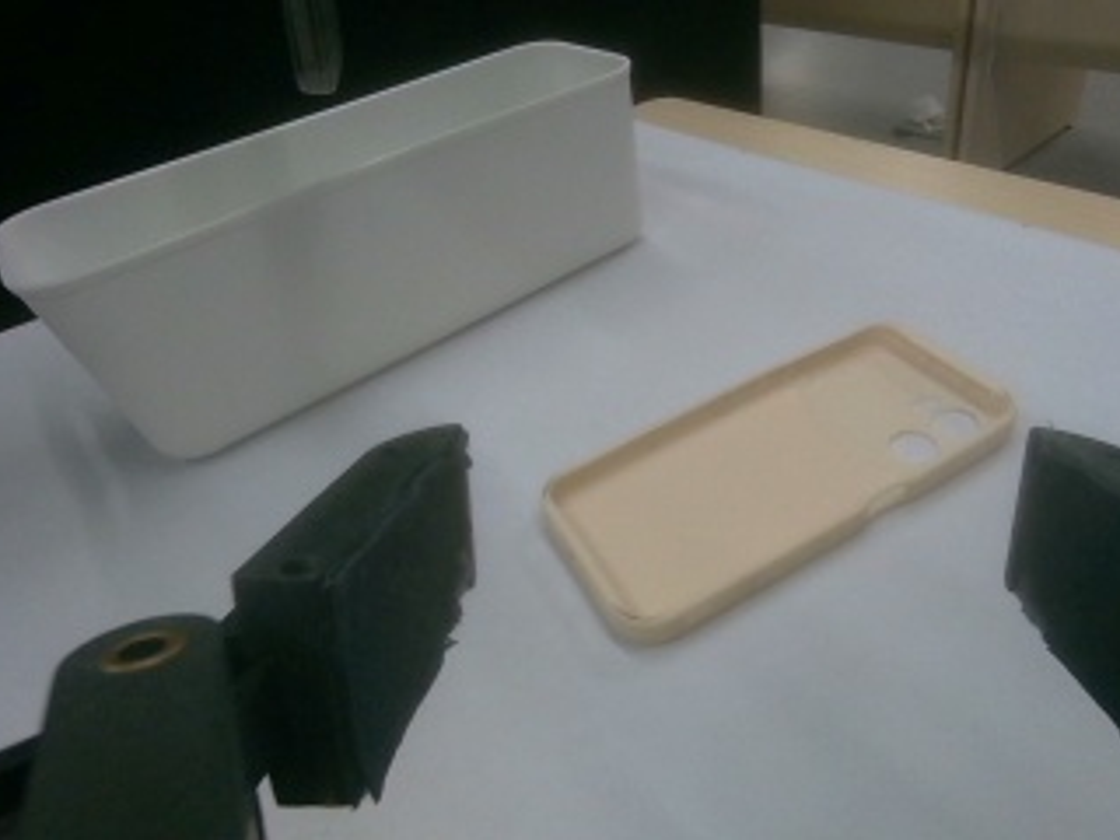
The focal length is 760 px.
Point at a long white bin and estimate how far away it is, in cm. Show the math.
Position in the image: (257, 271)
Endpoints: (70, 347), (631, 160)
Size in pixels = √((631 - 70)² + (347 - 160)²) = 591 px
Actual size ≈ 25.5 cm
Distance from the camera = focal length · actual size / size in pixels = 760 · 25.5 / 591 = 32.8 cm
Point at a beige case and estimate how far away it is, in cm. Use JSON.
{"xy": [754, 481], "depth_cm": 27.9}
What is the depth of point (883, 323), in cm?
32.8
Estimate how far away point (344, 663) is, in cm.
6.6
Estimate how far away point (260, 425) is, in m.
0.335
